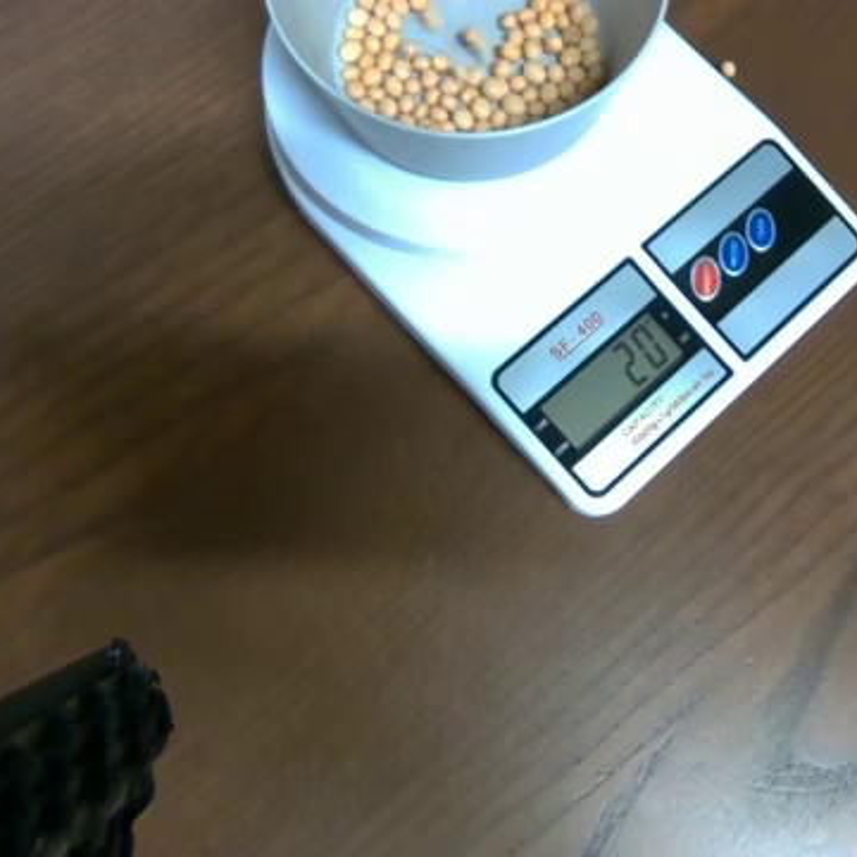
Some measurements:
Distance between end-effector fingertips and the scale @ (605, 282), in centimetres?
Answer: 19.7cm
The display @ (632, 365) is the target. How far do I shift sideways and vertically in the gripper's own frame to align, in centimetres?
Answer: right by 3.6cm and down by 2.6cm
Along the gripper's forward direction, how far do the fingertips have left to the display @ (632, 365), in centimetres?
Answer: 18.0cm
